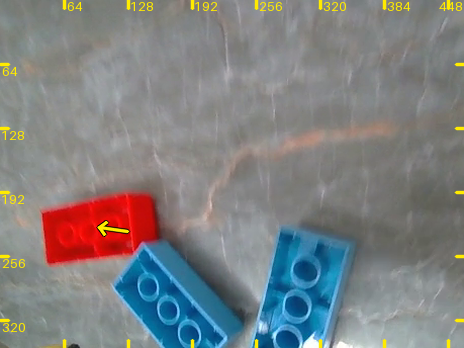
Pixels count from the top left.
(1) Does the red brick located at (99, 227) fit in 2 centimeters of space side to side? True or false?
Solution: false
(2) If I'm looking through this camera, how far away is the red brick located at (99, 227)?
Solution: 21.1 centimeters
